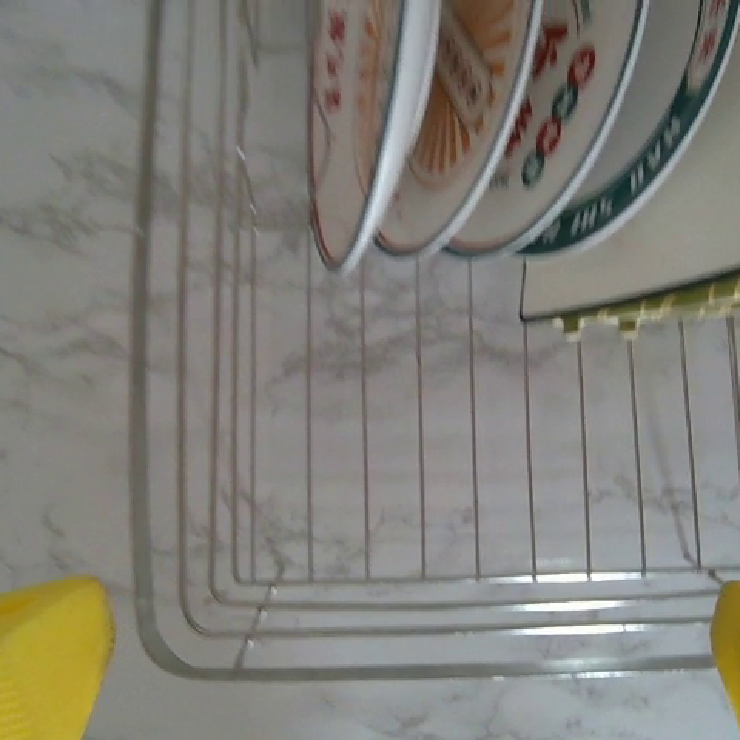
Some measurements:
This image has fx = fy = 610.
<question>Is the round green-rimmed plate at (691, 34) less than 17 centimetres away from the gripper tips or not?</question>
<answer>No</answer>
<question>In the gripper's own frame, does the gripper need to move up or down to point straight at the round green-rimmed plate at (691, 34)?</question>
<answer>Up</answer>
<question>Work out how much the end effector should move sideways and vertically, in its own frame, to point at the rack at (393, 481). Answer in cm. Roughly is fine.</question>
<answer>Left by 1 centimetre, down by 13 centimetres</answer>
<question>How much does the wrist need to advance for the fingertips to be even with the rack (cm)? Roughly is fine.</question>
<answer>22 centimetres</answer>
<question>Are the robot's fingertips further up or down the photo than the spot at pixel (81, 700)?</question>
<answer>Up</answer>
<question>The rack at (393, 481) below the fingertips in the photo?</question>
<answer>No</answer>
